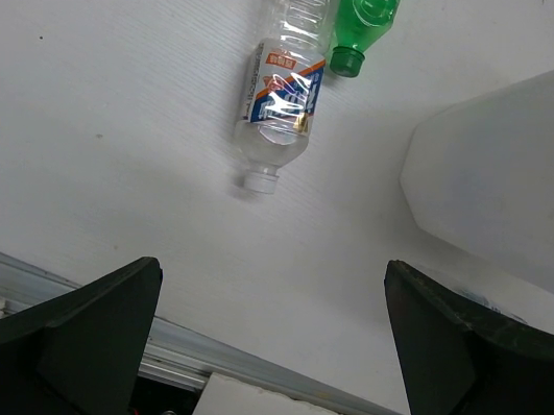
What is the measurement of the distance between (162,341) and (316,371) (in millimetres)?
177

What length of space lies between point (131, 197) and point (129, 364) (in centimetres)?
28.9

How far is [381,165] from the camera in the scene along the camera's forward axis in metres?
0.455

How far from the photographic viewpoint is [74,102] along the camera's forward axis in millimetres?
370

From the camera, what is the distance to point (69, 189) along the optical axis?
1.235ft

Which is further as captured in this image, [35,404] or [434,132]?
[434,132]

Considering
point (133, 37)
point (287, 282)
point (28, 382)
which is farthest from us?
point (287, 282)

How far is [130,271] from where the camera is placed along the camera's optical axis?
5.02 inches

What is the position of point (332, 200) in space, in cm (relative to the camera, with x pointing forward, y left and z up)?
(44.4, -6.0, 0.7)

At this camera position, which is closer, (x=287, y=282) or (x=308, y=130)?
(x=308, y=130)

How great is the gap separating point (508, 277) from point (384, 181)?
22.6cm

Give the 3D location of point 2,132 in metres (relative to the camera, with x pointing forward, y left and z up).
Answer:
(0.358, 0.238, 0.065)

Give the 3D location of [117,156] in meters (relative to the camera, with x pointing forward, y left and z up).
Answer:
(0.384, 0.148, 0.047)

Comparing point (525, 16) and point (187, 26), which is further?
point (525, 16)

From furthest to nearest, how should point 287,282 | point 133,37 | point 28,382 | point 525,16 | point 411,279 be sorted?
point 525,16
point 287,282
point 133,37
point 411,279
point 28,382

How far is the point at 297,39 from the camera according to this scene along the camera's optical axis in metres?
0.352

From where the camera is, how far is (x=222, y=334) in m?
0.430

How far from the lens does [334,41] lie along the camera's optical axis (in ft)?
1.304

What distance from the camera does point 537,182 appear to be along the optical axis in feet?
0.883

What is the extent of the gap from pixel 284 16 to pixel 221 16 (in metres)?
0.072

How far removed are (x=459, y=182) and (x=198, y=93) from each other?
25.3 centimetres

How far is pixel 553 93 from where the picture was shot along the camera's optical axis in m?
0.268

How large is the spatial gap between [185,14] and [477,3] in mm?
327
